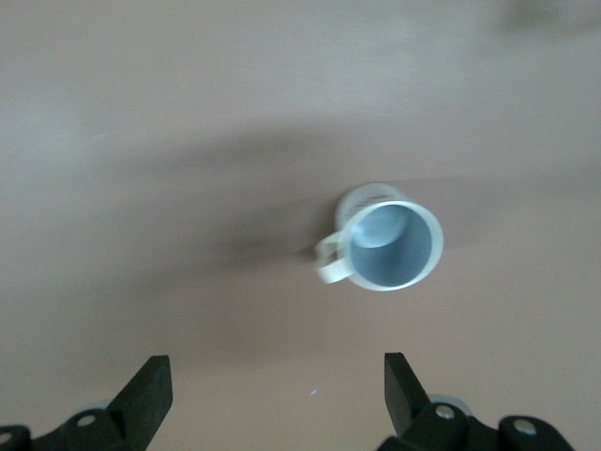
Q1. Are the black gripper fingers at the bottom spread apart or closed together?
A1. The gripper fingers are spread apart.

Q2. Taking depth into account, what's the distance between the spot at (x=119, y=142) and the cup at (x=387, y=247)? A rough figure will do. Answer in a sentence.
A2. I'd say 31 cm.

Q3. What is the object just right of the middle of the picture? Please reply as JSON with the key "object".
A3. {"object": "mug"}

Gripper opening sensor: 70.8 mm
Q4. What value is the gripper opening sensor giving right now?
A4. It reads 70.8 mm

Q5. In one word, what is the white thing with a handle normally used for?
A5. Drinking

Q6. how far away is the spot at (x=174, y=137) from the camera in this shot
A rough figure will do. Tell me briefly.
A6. Approximately 38 cm.

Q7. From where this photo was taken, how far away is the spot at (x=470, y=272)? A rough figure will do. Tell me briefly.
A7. 42 cm.

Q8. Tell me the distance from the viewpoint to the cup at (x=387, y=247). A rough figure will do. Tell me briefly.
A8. 40 cm or so.

